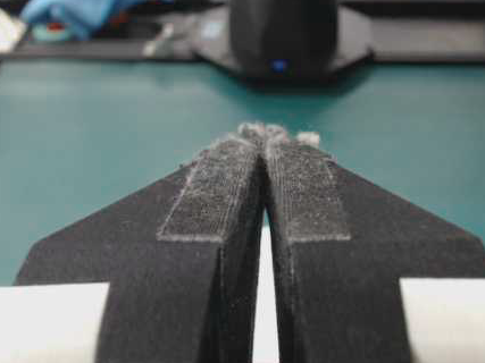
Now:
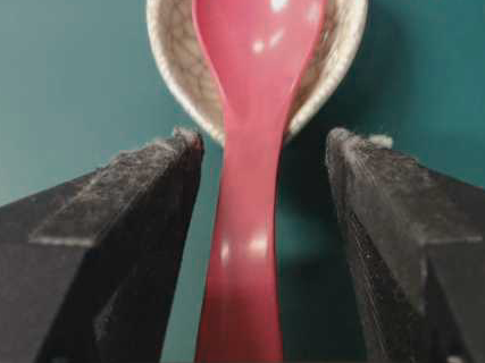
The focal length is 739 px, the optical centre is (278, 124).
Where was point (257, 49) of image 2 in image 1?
out of view
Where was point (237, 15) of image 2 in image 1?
out of view
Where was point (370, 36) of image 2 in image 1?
out of view
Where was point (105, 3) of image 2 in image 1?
out of view
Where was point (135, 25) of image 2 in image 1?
out of view
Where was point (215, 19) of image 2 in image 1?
out of view
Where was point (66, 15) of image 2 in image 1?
out of view
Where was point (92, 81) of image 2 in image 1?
out of view
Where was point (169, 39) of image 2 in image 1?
out of view
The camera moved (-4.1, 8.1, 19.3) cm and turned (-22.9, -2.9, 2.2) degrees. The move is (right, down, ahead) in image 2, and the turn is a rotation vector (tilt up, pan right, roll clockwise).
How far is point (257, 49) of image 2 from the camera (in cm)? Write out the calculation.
In image 1: out of view, so can't triangulate
Depth by eye ≈ 20.3 cm
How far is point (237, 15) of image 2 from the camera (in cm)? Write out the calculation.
In image 1: out of view, so can't triangulate
Depth by eye ≈ 21.1 cm
